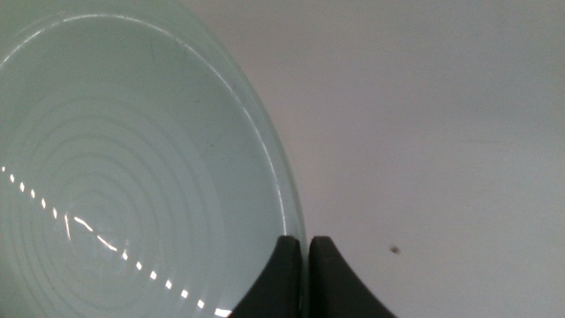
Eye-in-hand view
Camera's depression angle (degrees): 75
